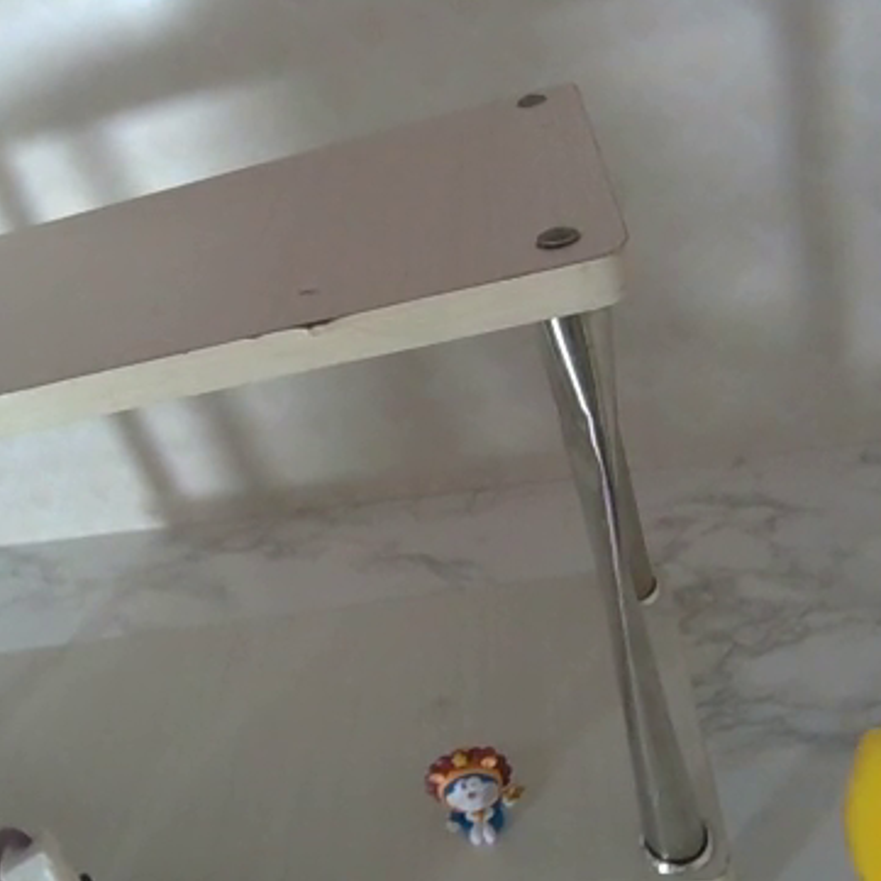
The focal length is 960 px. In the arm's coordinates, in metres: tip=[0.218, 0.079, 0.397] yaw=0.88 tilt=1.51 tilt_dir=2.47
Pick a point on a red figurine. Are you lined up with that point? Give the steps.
Red figurine: pixel (474, 789)
Where the gripper would land if lowered straight down: below the image
Gap right in the image ≈ -0.037 m
Gap up in the image ≈ 0.230 m
Image right, in the arm's axes = (cos(yaw), sin(yaw)) = (cos(0.88), sin(0.88)) = (0.637, 0.771)
Image up, in the arm's axes = (-sin(yaw), cos(yaw)) = (-0.771, 0.637)
Move = gap right · image right + gap up · image up = -0.037 · (0.637, 0.771) + 0.230 · (-0.771, 0.637) = (-0.201, 0.118) m
Goal = tip + move = (0.218, 0.079) + (-0.201, 0.118) = (0.017, 0.197) m
Distance to move = √((-0.201)² + 0.118²) = 0.233 m
Lined up (within 0.02 m)? 0.233 ≥ 0.02, so no
